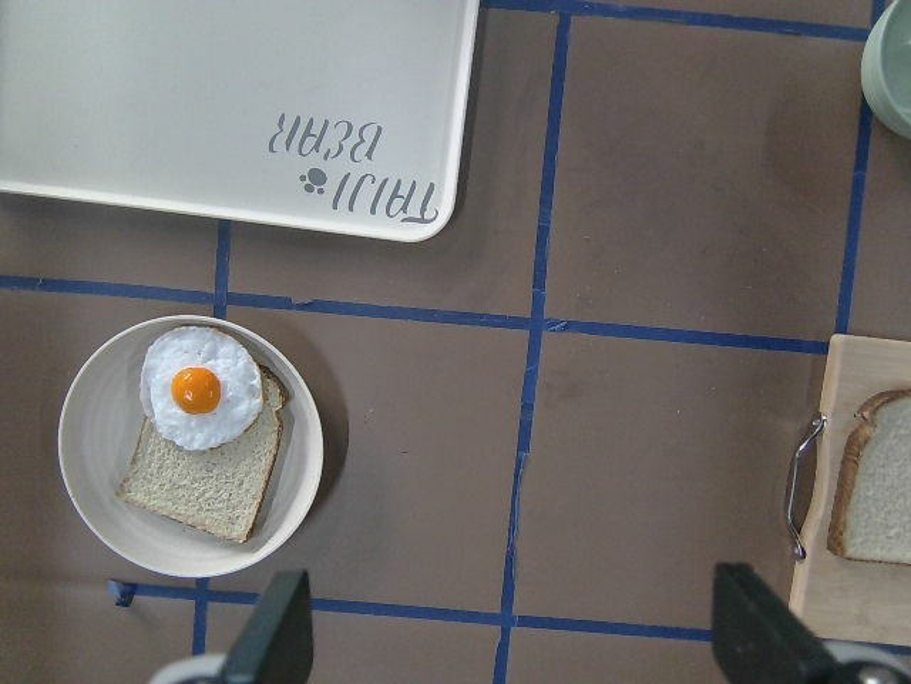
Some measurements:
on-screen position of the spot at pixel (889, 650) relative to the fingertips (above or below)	below
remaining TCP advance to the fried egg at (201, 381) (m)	0.320
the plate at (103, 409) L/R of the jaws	left
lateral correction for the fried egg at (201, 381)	left
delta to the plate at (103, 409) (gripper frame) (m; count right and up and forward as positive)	(-0.285, -0.032, 0.344)
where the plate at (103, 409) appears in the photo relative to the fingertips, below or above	above
